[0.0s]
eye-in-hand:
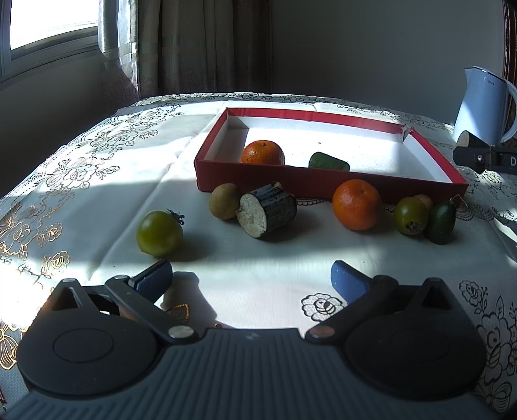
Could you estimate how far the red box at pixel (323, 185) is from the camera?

Roughly 8 inches from the viewpoint.

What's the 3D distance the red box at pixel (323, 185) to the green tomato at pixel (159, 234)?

Somewhere around 6 inches.

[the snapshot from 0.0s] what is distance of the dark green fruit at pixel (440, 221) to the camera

Roughly 7 inches.

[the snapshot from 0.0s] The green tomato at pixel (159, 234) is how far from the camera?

I'd say 6 inches.

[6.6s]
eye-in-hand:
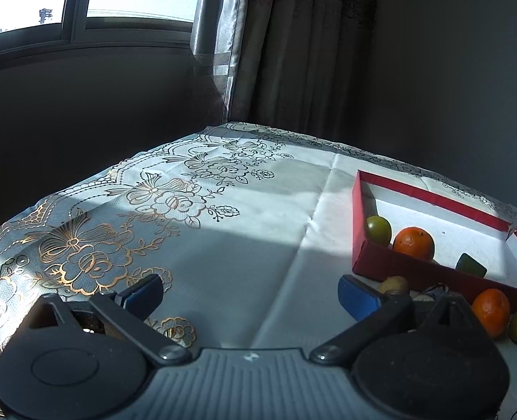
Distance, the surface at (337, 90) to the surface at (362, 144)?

About 13 inches, straight-line.

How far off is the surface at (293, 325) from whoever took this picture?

I'd say 6 inches.

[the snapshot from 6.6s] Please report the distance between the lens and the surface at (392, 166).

About 21 inches.

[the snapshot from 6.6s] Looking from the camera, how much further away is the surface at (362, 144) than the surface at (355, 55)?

The surface at (362, 144) is 8 inches farther back.

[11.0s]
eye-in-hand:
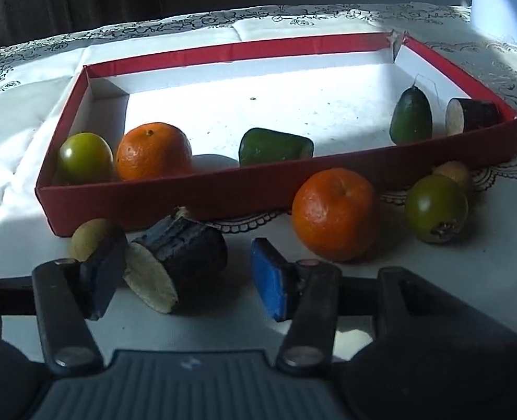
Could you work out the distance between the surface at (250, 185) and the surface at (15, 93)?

Just about 13 inches.

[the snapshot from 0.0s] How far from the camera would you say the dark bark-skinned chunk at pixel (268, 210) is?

7 inches or so.

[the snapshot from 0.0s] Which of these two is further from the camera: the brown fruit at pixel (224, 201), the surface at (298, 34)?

The surface at (298, 34), it's more distant.

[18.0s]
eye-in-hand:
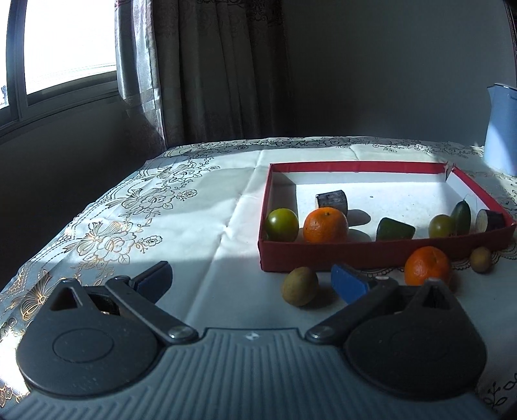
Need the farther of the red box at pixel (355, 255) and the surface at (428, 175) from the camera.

The surface at (428, 175) is farther.

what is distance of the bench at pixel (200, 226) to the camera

Its depth is about 11 inches.

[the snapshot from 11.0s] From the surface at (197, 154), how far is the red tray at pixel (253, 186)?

About 3 inches.

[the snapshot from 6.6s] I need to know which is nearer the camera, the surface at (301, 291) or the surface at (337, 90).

The surface at (301, 291), I think.

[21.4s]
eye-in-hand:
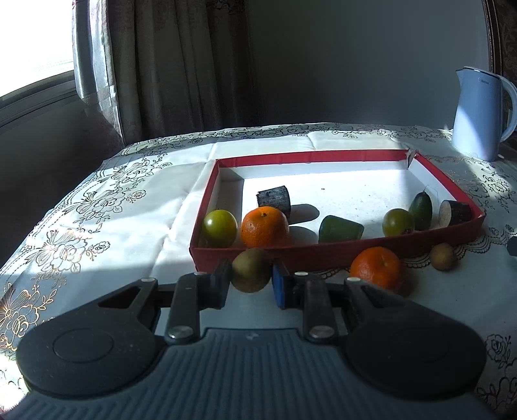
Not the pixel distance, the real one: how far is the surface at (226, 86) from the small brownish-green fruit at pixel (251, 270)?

Around 46 inches, point to point.

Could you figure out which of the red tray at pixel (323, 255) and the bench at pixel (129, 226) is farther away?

The bench is more distant.

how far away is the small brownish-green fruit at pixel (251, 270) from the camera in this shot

Its depth is about 5 inches.

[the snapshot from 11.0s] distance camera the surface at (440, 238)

Around 7 inches.

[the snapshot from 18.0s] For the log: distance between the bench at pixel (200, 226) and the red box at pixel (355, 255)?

Looks like 7 inches.

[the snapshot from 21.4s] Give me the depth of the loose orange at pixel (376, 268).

6 inches or so.

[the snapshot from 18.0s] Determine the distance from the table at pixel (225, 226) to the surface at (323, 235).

It comes to 5 inches.

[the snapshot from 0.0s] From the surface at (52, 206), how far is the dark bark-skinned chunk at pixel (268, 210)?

Close to 10 inches.

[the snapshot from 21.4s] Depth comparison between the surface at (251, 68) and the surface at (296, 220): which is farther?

I'd go with the surface at (251, 68).

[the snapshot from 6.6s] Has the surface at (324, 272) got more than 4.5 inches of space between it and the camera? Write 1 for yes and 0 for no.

1

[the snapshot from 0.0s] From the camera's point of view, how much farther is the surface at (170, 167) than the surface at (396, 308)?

8 inches more distance.

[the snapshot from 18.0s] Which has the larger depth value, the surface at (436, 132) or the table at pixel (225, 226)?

the surface at (436, 132)

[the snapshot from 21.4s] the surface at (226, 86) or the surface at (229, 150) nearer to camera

The surface at (229, 150) is closer.

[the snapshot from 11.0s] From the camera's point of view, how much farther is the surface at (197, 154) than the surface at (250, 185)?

About 2 inches further away.

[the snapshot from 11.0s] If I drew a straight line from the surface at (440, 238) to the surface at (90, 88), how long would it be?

Close to 12 inches.

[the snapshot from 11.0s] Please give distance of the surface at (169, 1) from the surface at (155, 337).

Estimated: 51 inches.

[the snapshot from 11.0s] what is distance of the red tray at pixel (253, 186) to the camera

Around 8 inches.

